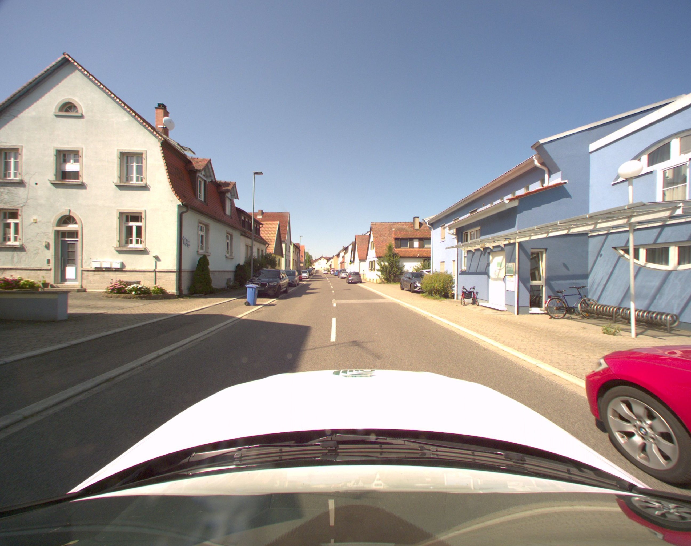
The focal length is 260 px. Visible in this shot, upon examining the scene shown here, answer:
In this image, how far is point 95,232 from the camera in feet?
40.4

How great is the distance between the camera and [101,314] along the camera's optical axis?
27.1 ft

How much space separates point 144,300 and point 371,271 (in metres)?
26.0

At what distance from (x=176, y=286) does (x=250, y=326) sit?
7550 mm

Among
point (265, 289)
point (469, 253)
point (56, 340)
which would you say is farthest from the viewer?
point (265, 289)

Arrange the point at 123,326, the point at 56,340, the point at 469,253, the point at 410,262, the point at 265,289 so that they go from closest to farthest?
1. the point at 56,340
2. the point at 123,326
3. the point at 469,253
4. the point at 265,289
5. the point at 410,262

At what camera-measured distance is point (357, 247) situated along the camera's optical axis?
4595 centimetres

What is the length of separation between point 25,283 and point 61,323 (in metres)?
8.72

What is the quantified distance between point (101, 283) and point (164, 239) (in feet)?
11.8

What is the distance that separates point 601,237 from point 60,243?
73.7 feet

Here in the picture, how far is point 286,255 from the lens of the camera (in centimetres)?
4481

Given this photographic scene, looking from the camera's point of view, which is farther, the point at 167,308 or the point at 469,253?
the point at 469,253

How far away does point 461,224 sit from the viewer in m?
12.2

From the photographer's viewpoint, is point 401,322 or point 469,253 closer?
point 401,322

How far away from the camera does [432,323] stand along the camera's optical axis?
7563 mm

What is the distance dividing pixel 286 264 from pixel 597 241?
134 feet

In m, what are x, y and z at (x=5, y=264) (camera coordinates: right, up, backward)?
(-16.23, 0.35, -12.18)

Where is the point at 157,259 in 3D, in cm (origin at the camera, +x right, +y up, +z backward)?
(-925, 55, -1238)

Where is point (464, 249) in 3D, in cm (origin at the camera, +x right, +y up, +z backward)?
(570, 108, -1288)

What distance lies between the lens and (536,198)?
29.1 ft

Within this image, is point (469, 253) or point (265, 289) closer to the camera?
point (469, 253)

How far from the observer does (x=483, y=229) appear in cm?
1104

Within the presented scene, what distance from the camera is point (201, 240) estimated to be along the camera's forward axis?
51.2 feet
